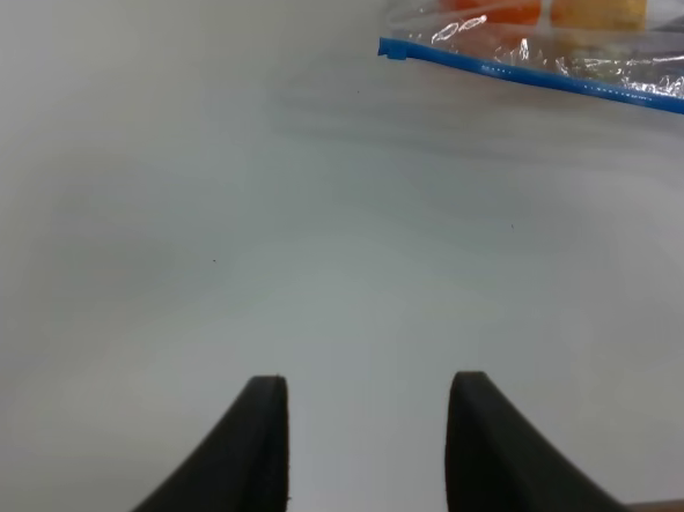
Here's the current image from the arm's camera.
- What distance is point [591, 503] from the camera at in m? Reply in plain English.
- About 0.074m.
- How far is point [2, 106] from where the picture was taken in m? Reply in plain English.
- 0.410m, roughly.
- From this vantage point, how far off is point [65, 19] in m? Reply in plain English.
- I'd estimate 0.432m.
